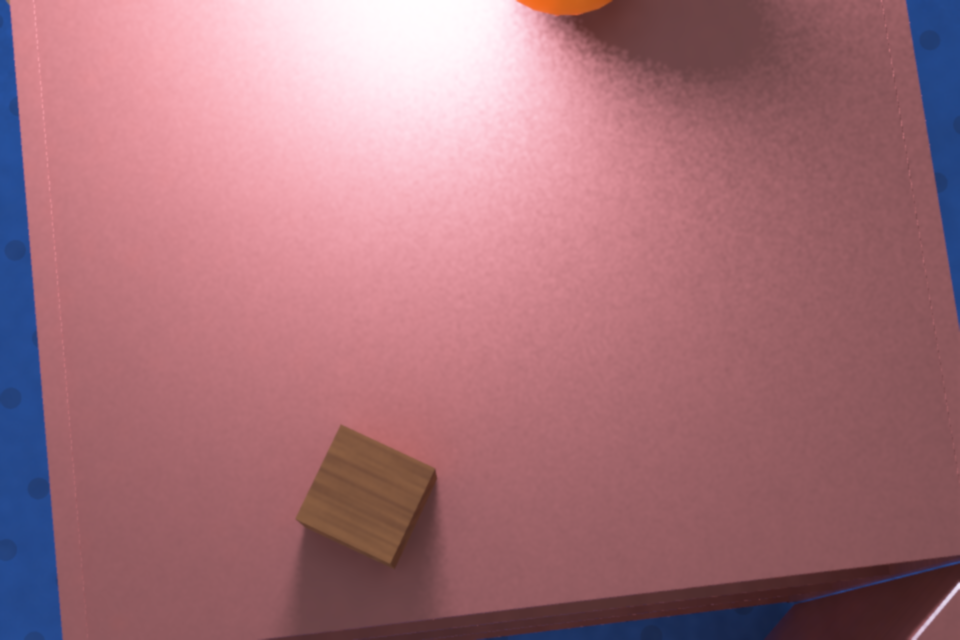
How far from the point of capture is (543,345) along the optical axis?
682mm

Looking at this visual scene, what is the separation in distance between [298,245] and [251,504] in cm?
8.9

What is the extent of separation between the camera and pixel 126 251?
0.688m

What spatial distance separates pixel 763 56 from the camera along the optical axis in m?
0.699

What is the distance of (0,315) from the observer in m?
1.102

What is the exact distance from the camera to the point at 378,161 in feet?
2.274

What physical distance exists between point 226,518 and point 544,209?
148 mm

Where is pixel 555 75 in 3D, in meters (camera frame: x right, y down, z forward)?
(0.026, -0.084, 0.698)

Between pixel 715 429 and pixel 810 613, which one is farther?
pixel 810 613

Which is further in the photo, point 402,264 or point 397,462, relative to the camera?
point 402,264

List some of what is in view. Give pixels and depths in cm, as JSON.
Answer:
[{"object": "cube", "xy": [367, 496], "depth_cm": 64.0}]

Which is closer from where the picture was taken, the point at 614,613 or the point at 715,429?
the point at 715,429

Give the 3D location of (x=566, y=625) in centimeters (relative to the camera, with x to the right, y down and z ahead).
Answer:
(4.5, 16.0, 106.4)

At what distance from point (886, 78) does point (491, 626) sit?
0.349 metres

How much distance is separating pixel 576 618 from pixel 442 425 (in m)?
0.280

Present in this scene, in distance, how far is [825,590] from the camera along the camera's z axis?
93.4cm

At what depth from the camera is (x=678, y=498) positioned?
673 millimetres

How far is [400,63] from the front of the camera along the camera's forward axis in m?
0.699
